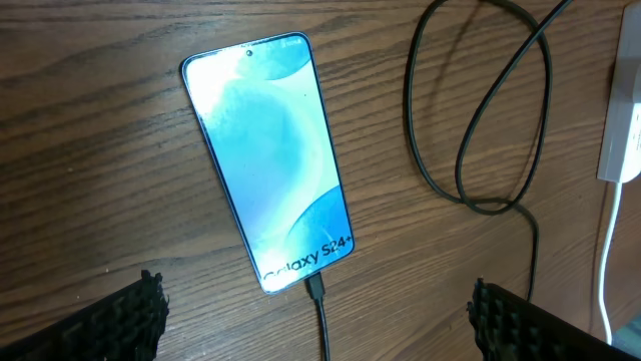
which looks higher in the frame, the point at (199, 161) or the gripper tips the point at (199, 161)
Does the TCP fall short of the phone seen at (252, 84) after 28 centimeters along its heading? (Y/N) N
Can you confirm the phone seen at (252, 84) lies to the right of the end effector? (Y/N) N
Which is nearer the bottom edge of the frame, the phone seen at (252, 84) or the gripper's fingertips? the gripper's fingertips
